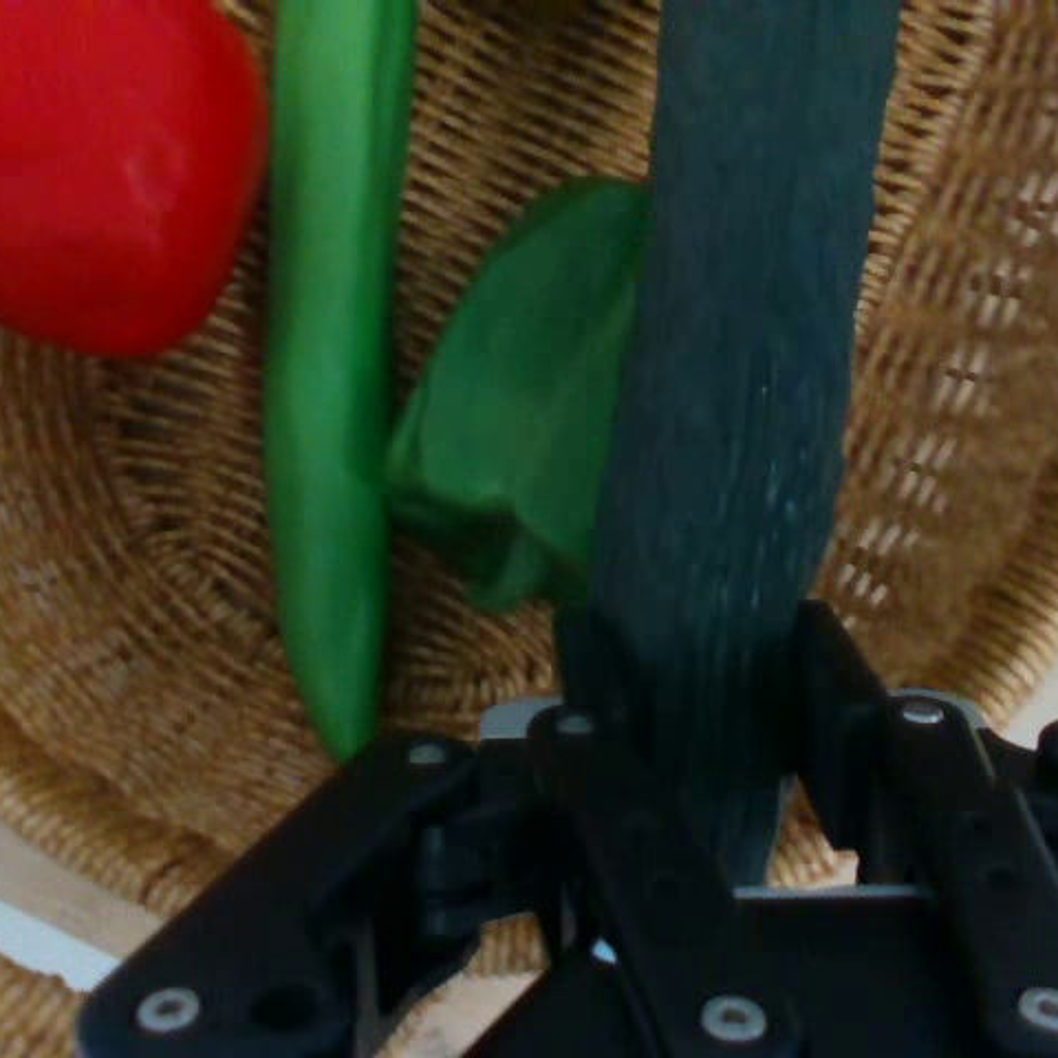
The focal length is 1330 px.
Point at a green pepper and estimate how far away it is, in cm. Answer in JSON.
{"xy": [344, 56], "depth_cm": 27.7}
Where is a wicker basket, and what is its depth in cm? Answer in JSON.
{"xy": [87, 717], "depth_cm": 27.8}
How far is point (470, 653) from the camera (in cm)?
30.0
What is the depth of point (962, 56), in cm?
30.2
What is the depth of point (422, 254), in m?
0.311
